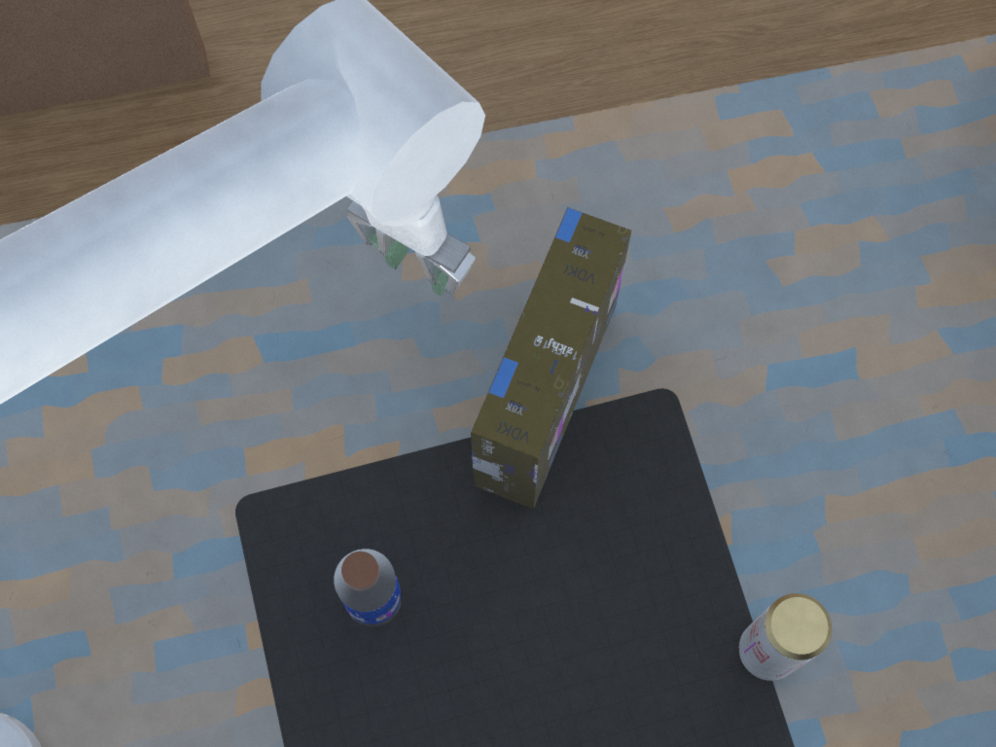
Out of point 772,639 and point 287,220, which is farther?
point 772,639

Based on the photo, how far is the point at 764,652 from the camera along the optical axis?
43.70 inches

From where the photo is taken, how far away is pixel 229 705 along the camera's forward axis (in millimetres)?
1190

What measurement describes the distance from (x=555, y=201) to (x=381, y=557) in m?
0.421

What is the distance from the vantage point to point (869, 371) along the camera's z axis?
129.5 centimetres

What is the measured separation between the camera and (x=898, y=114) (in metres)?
1.389

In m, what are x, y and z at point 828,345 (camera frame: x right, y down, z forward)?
(0.316, -0.026, 1.303)

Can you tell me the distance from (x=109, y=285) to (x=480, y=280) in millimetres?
670

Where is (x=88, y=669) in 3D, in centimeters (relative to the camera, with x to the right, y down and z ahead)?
(-36.0, 26.1, 120.0)

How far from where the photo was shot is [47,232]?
0.677 m

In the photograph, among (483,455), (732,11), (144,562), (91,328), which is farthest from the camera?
(732,11)

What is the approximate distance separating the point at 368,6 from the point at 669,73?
1.543m

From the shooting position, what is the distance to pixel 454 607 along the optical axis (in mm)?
1217

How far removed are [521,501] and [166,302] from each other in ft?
1.872

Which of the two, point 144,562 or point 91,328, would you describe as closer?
point 91,328

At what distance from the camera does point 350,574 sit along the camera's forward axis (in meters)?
1.100

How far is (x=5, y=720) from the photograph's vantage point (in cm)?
115.3

